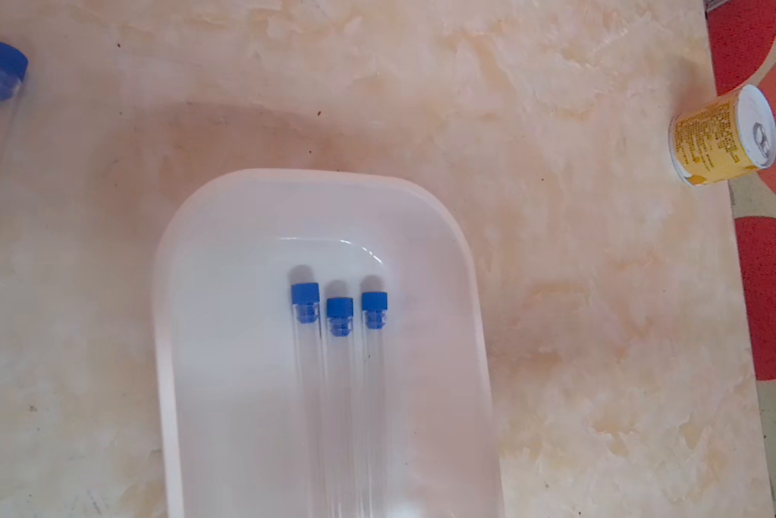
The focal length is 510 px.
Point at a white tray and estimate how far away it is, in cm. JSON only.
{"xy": [264, 224], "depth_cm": 26.7}
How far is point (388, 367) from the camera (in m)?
0.313
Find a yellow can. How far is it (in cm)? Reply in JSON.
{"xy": [724, 139], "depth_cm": 47.7}
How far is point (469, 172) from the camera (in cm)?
37.2
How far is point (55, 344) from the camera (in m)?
0.231
